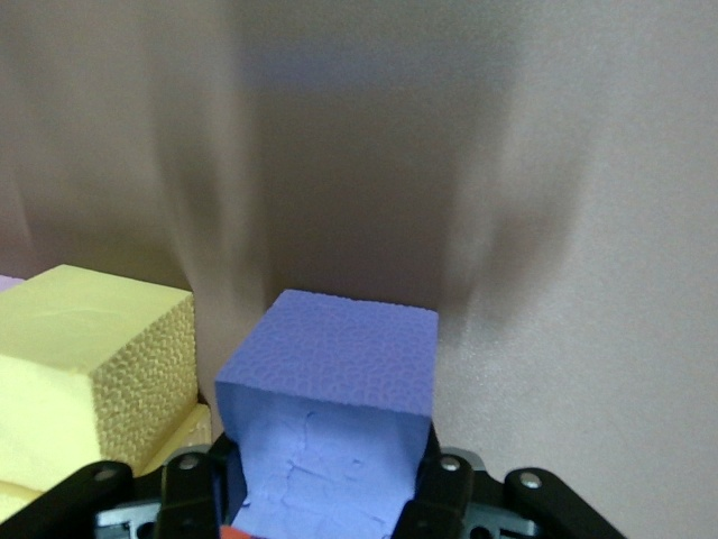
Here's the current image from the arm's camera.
**From where this photo was taken, how far away is the spot at (91, 262) (m)? Format: JSON**
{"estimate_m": 0.186}

**i need the depth for the purple block at pixel (331, 393)
Report lengths in m. Format: JSON**
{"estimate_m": 0.116}

**Checking: how far is the yellow block at pixel (90, 371) from my camera right now (m)? Format: JSON**
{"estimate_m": 0.131}

**Estimate how far the yellow block at pixel (90, 371) lies from the spot at (348, 394) in the physical scene. Report lengths in m. Format: JSON**
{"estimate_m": 0.080}

**distance from camera to the spot at (304, 363) (m)? Format: JSON**
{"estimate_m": 0.127}

**What's the spatial distance between the spot at (138, 318) and the purple block at pixel (331, 393) (m)? Format: JSON**
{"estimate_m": 0.088}

